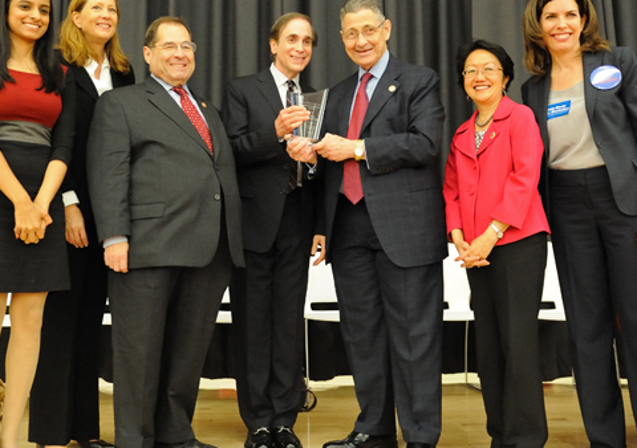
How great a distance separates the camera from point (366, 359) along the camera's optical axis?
2.67 m

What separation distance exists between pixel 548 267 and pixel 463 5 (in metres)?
1.84

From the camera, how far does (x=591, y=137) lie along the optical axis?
7.98 feet

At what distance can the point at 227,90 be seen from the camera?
9.47 feet

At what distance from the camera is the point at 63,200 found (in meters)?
2.39

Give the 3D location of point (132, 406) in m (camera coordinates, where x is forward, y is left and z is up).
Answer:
(2.39, 0.67, -0.65)

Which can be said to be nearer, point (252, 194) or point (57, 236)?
point (57, 236)

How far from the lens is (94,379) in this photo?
2.67m

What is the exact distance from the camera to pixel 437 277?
259 cm

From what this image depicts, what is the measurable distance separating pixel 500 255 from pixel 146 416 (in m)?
1.39

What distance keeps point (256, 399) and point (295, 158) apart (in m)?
1.01

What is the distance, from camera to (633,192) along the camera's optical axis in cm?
236

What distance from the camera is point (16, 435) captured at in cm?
226

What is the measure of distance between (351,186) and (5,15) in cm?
135

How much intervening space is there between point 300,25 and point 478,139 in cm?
87

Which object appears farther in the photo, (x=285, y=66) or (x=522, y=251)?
(x=285, y=66)

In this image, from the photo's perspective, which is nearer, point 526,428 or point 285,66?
point 526,428

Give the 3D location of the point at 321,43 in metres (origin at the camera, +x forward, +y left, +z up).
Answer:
(4.37, -0.02, 1.17)

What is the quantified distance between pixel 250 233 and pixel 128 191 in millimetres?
553

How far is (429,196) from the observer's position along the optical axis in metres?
2.59

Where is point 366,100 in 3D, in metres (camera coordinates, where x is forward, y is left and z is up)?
(2.71, -0.19, 0.50)
